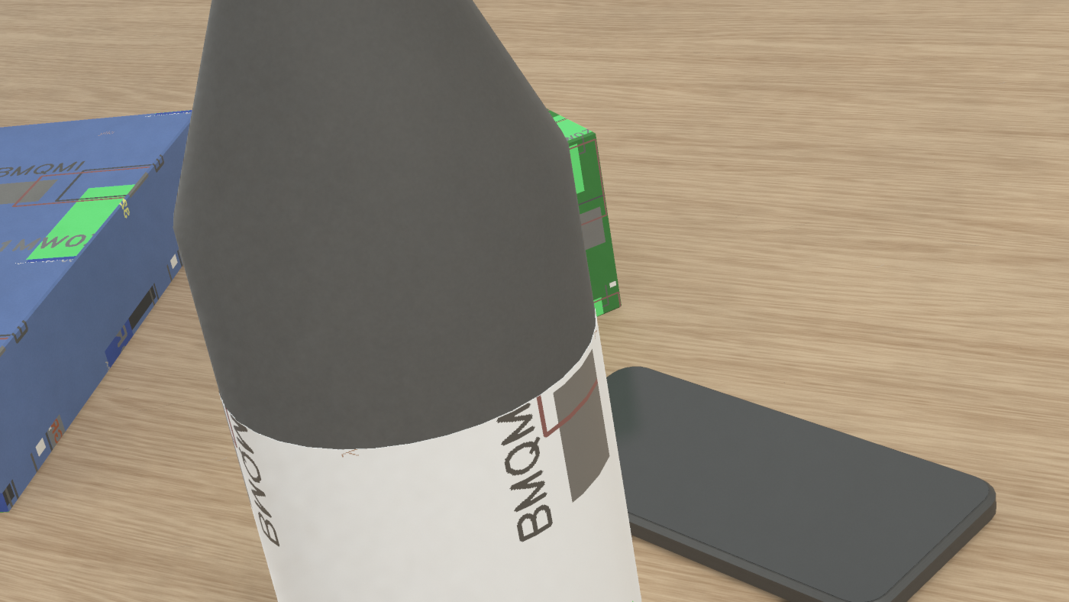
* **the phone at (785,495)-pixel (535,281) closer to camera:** pixel (535,281)
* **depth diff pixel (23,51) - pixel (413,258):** 30.6 inches
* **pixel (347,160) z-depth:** 11.5 inches
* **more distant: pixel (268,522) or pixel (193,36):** pixel (193,36)
